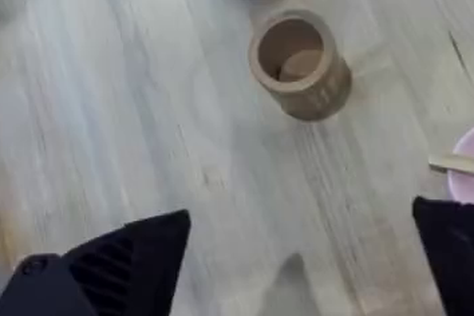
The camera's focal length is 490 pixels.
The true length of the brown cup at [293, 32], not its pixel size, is 8 centimetres.
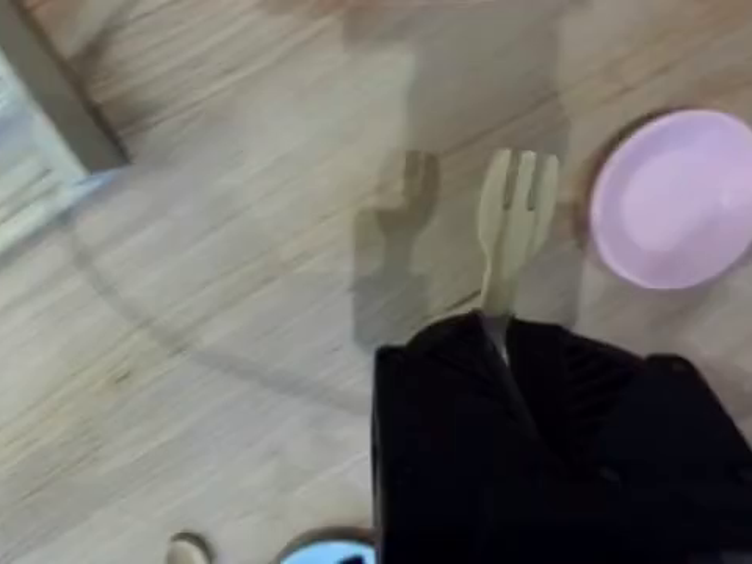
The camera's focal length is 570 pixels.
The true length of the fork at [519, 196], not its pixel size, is 6 centimetres.
